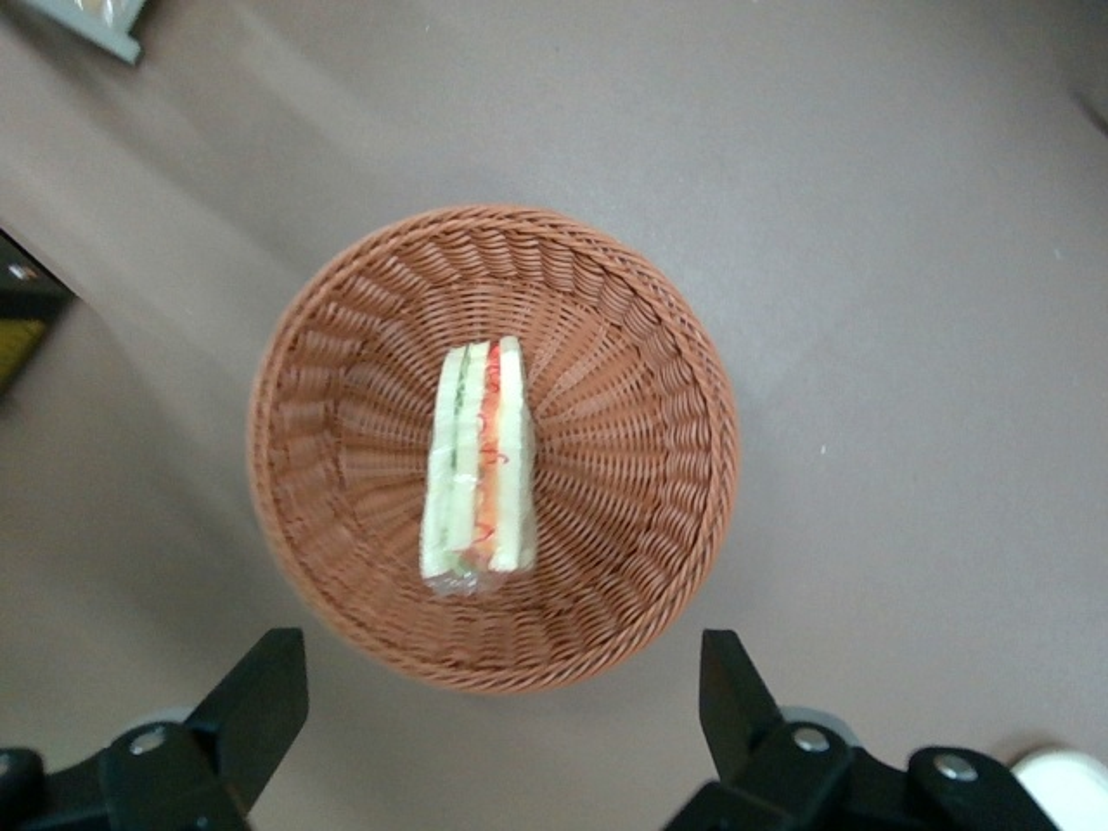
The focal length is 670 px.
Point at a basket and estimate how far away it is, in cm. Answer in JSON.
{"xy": [641, 450], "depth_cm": 42.8}
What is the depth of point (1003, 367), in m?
0.419
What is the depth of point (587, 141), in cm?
41.9
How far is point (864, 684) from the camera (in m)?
0.453
